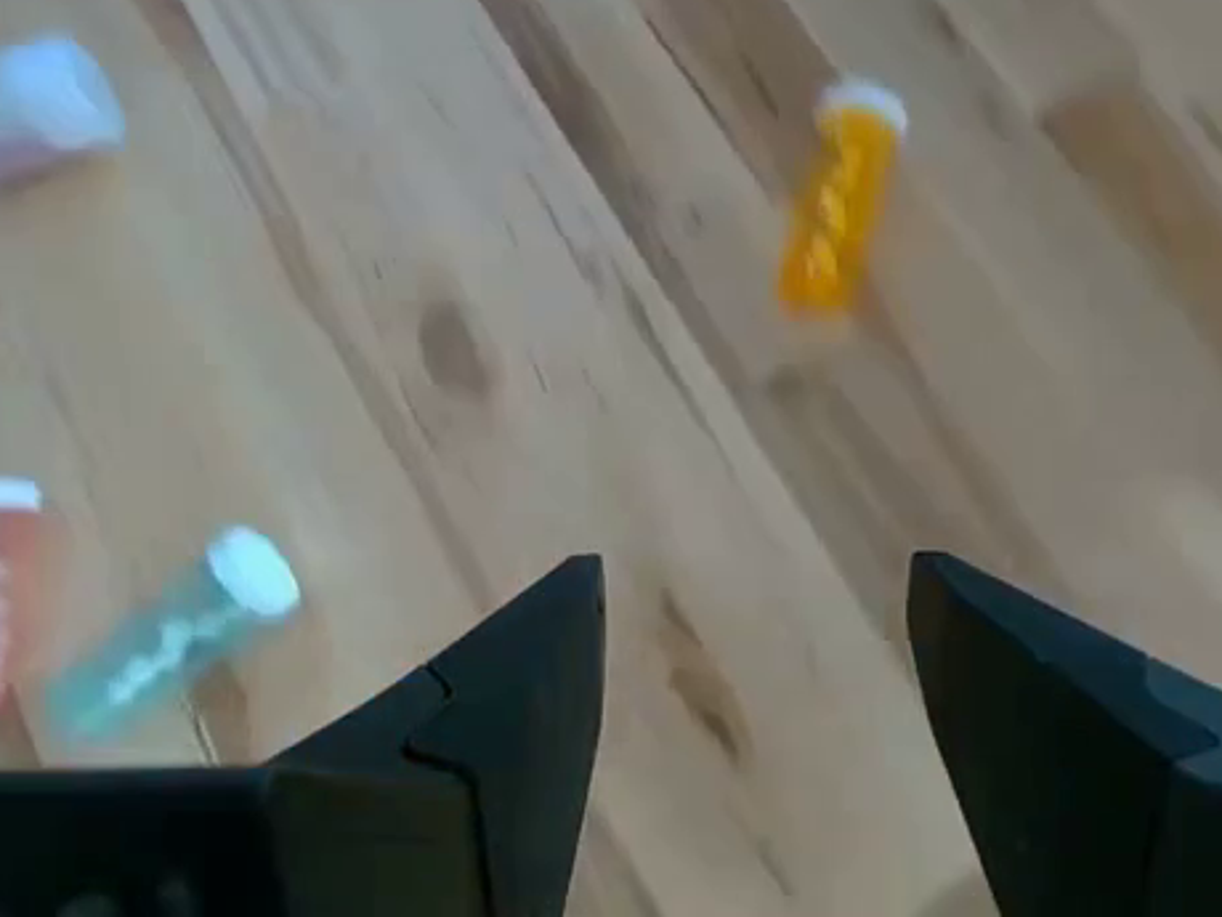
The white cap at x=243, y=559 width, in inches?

0.7

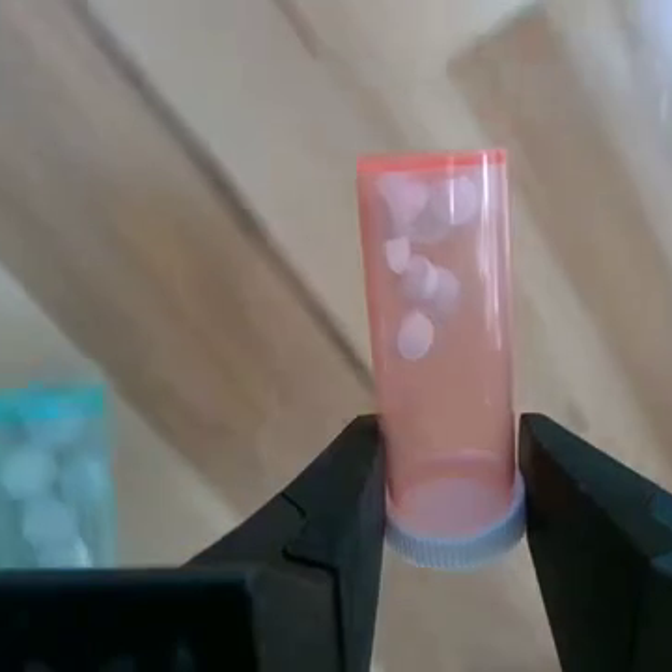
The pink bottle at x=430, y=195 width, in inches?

0.9

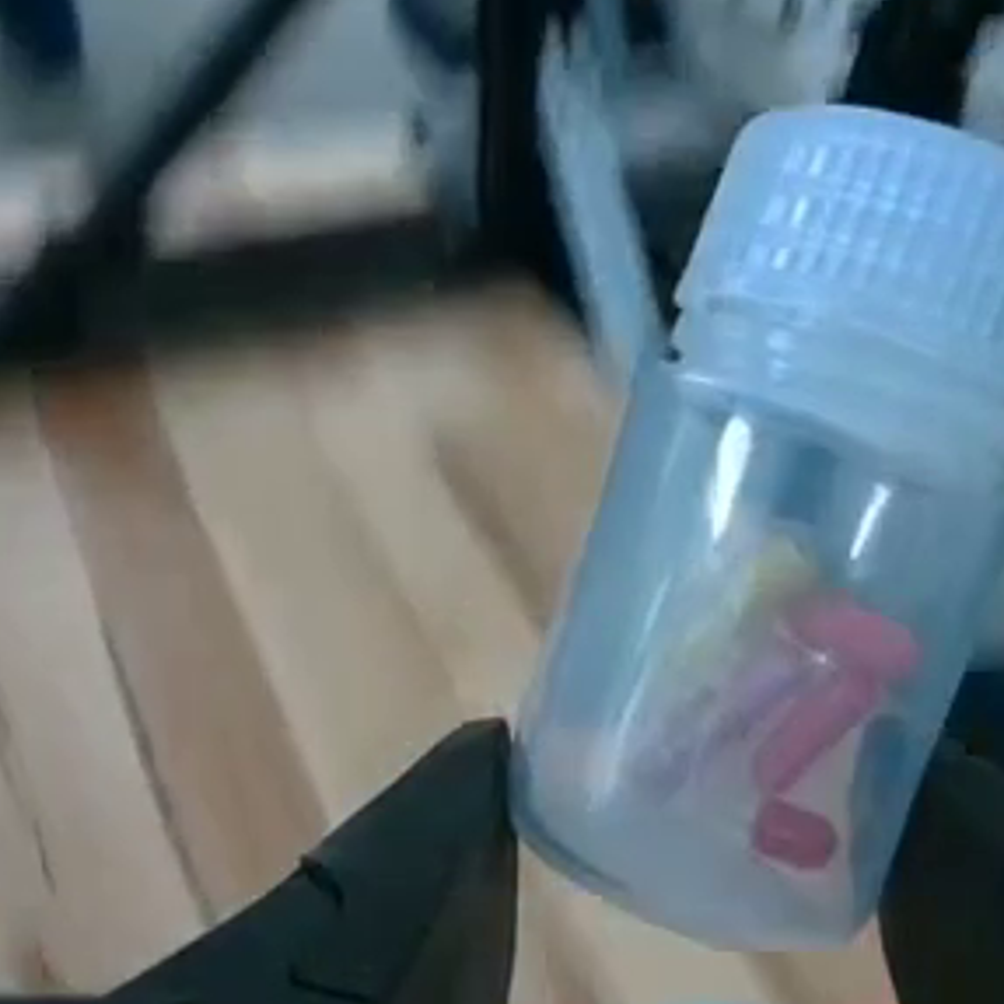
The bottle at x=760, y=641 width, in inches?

1.3

